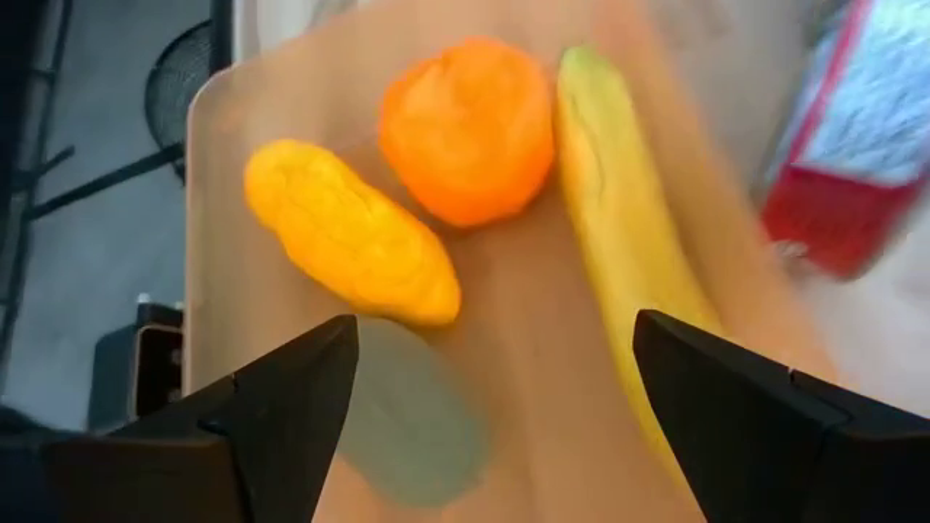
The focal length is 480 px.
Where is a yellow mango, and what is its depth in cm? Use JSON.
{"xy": [359, 244], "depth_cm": 18.1}
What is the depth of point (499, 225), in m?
0.216
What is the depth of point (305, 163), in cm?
19.9
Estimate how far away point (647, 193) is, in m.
0.167
